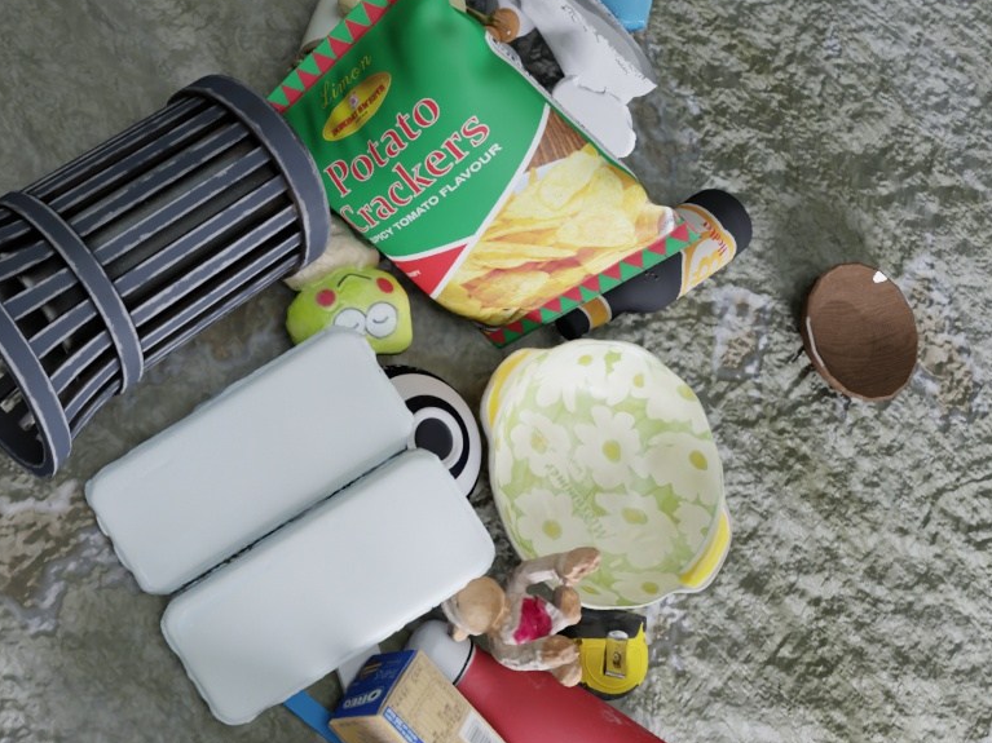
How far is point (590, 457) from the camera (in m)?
0.824
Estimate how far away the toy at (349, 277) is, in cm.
82.4
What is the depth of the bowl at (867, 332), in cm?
98.8
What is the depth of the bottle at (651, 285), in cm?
91.1
